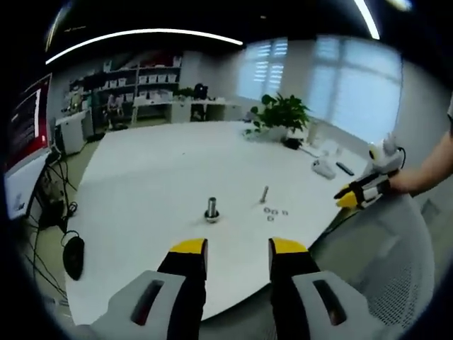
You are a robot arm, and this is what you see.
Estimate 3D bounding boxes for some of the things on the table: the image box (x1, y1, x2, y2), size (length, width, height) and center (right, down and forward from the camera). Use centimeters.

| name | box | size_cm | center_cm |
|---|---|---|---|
| large metal bolt | [205, 197, 219, 223] | [3.1, 1.7, 6.6] | [-3.3, 9.9, 34.2] |

